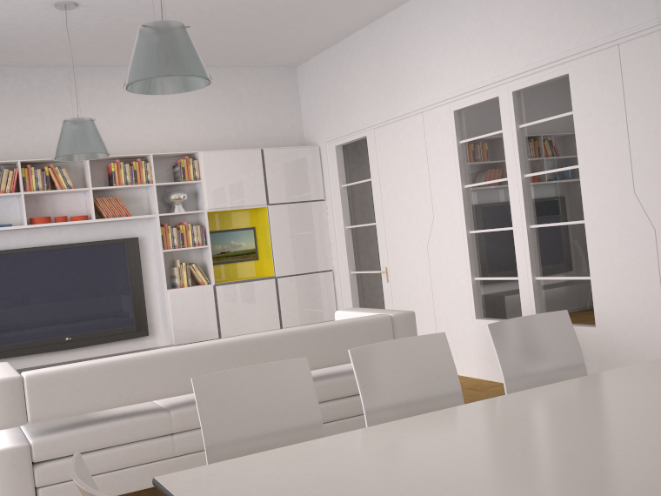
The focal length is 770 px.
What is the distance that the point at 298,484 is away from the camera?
6.89 ft

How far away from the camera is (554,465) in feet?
6.72

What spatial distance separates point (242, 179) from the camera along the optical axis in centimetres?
860

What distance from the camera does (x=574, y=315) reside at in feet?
19.3

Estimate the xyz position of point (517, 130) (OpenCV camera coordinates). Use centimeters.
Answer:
(148, -93, 616)

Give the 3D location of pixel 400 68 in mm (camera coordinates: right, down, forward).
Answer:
(673, -1732, 7463)

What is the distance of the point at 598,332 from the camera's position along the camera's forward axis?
562 centimetres

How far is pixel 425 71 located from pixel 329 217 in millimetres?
2482

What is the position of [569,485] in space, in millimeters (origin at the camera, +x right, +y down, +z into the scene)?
(577, 574, 1894)

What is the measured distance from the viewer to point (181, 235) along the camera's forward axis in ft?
27.3

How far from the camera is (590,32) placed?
5.40 metres

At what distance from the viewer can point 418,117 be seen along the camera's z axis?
287 inches

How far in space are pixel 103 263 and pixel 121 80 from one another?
6.66 ft

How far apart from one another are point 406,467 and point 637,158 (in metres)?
3.72

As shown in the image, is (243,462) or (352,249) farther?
(352,249)

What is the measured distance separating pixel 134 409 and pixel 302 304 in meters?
4.58

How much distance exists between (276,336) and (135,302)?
4031 millimetres

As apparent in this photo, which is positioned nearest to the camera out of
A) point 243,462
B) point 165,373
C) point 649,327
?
point 243,462

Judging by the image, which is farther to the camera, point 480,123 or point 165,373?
point 480,123

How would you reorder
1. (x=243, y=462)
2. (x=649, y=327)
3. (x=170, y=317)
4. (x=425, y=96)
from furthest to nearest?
(x=170, y=317) > (x=425, y=96) > (x=649, y=327) > (x=243, y=462)

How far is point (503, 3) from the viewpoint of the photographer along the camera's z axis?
6.13m

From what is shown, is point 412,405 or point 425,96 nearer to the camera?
point 412,405

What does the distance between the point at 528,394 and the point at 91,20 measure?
5.35 m
